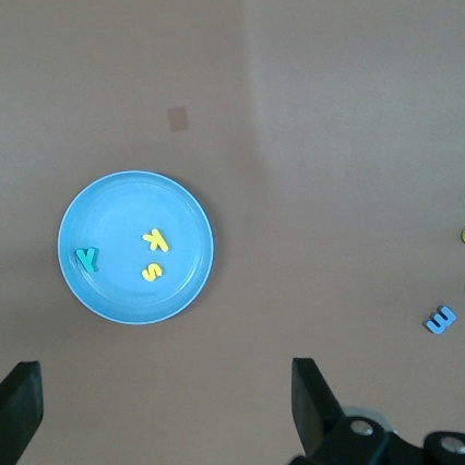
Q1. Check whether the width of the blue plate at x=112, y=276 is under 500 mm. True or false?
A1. True.

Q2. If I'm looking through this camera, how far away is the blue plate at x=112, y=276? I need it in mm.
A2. Roughly 560 mm.

